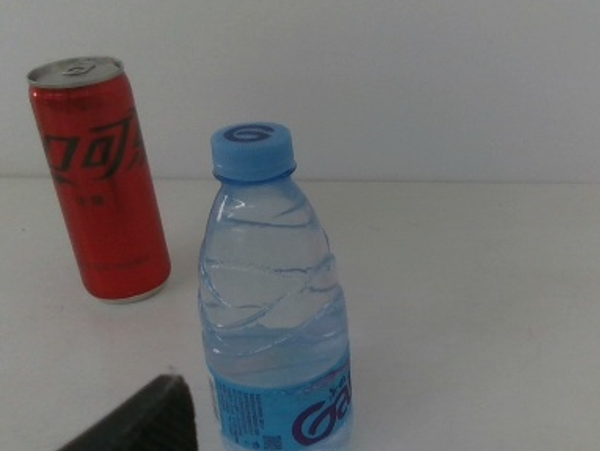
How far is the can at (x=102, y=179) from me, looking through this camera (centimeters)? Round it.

43

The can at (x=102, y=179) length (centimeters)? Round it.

15

